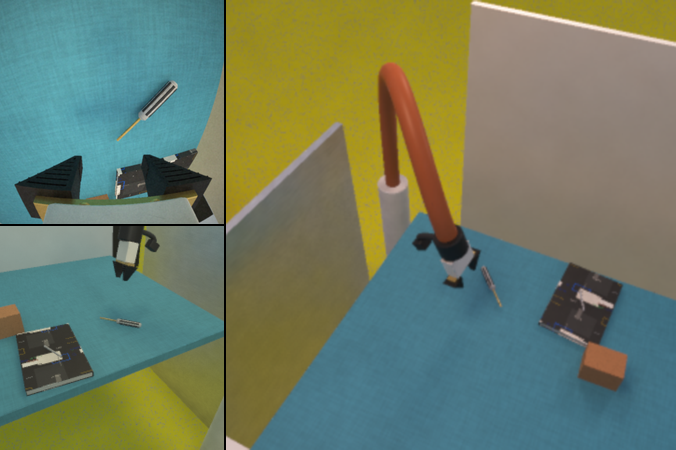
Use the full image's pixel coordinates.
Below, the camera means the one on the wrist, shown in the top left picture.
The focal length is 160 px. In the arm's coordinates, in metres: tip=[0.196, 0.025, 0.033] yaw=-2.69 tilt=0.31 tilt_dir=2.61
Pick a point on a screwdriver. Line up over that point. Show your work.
Screwdriver: at (154, 104)
Where the gripper would land: (92, 95)
Offset right in the picture ~ 0.082 m
Offset up in the picture ~ -0.013 m
Picture right, in the arm's axes = (cos(yaw), sin(yaw)) = (cos(-2.69), sin(-2.69)) = (-0.900, -0.436)
Picture up, in the arm's axes = (-sin(yaw), cos(yaw)) = (0.436, -0.900)
Move = offset right * picture right + offset up * picture up = 0.082 * (-0.900, -0.436) + (-0.013) * (0.436, -0.900) = (-0.079, -0.024) m
Goal = tip + move = (0.196, 0.025) + (-0.079, -0.024) = (0.117, 0.001) m
Length of the move = sqrt((-0.079)**2 + (-0.024)**2) = 0.083 m
Lined up before the move (within 0.02 m)? 0.083 >= 0.02, so no
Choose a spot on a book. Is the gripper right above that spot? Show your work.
Book: at (135, 176)
Where the gripper would land: (92, 95)
Offset right in the picture ~ 0.085 m
Offset up in the picture ~ -0.196 m
Picture right, in the arm's axes = (cos(yaw), sin(yaw)) = (cos(-2.69), sin(-2.69)) = (-0.900, -0.436)
Picture up, in the arm's axes = (-sin(yaw), cos(yaw)) = (0.436, -0.900)
Move = offset right * picture right + offset up * picture up = 0.085 * (-0.900, -0.436) + (-0.196) * (0.436, -0.900) = (-0.162, 0.139) m
Goal = tip + move = (0.196, 0.025) + (-0.162, 0.139) = (0.034, 0.164) m
Length of the move = sqrt((-0.162)**2 + 0.139**2) = 0.213 m
Lined up (within 0.02 m)? 0.213 >= 0.02, so no
